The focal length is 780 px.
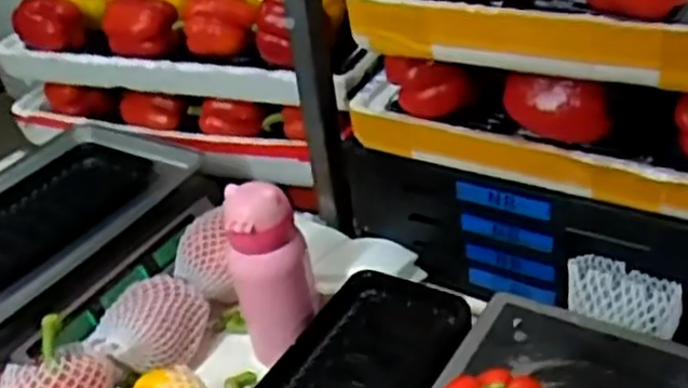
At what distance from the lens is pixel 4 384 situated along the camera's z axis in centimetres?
73.0

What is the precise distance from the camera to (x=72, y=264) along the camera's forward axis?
87.4 cm

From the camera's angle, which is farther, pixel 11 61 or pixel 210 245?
pixel 11 61

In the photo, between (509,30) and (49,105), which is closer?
(509,30)

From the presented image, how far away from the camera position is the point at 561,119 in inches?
26.69

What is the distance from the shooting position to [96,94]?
116.4 cm

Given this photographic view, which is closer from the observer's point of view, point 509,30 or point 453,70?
point 509,30

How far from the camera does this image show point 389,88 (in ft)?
2.549

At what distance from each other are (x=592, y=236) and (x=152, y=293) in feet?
1.448

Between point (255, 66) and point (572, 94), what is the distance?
0.442 m

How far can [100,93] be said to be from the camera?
1.161 m

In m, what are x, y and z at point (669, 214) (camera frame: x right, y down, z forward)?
(0.277, 0.017, 0.642)

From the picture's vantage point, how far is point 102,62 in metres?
1.066

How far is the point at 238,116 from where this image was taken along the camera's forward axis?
3.412 ft

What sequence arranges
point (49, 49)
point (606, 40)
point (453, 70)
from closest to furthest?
1. point (606, 40)
2. point (453, 70)
3. point (49, 49)

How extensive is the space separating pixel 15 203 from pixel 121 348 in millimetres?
266

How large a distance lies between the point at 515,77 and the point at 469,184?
0.406ft

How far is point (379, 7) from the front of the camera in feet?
2.163

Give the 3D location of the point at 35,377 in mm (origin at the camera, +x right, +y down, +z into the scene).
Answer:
(-275, 165, 722)

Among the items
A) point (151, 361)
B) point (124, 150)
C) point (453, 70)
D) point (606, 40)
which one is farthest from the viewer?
point (124, 150)

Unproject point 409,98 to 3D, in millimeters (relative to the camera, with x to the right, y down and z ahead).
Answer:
(65, -93, 759)

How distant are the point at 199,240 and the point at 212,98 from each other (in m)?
0.234

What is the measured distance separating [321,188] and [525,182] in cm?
26.9
